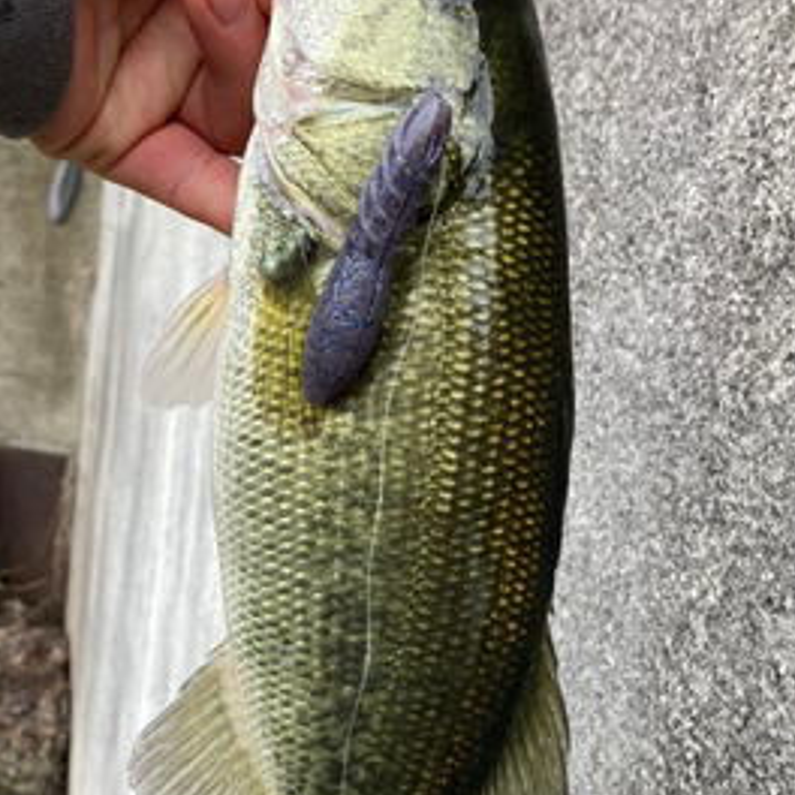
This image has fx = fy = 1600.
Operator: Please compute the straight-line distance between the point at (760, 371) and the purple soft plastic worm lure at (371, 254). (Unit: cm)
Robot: 10.9 cm
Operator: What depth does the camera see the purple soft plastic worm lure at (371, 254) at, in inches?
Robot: 14.3 in
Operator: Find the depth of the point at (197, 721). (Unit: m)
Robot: 0.414 m
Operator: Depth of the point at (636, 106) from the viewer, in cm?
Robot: 48.4 cm
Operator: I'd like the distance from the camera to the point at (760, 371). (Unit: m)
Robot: 0.408 m
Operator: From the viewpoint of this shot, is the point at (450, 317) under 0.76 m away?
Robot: Yes
